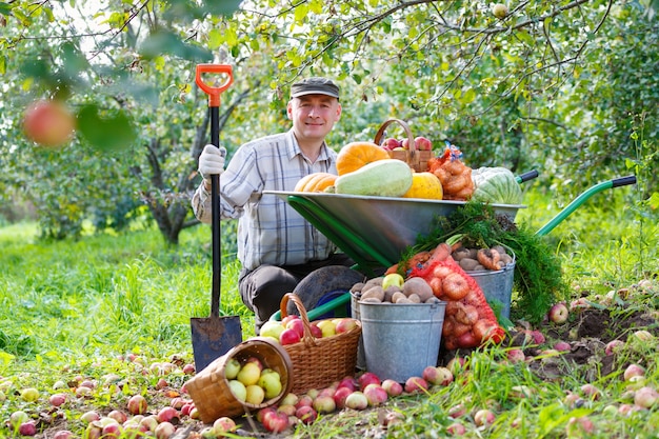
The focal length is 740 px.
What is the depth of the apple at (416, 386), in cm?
276.4
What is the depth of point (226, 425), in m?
2.551
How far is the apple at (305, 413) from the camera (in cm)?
268.4
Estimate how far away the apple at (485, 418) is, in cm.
228.7
